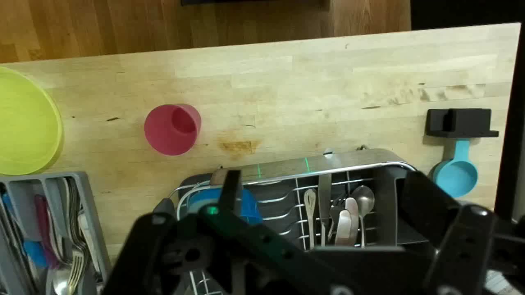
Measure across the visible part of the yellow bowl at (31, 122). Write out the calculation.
Physical size ≈ 15.7 cm
Edges: (31, 81), (31, 172)
Size in pixels = 172 − 81 = 91 px
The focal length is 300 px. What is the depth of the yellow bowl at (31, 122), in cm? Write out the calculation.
Distance = focal length × physical size / size in pixels = 300 × 15.7 / 91 = 51.8 cm
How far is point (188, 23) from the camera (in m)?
1.328
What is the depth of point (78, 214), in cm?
54.5
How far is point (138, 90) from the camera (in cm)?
50.5
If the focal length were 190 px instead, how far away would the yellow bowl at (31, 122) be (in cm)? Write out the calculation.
Distance = focal length × physical size / size in pixels = 190 × 15.7 / 91 = 32.8 cm
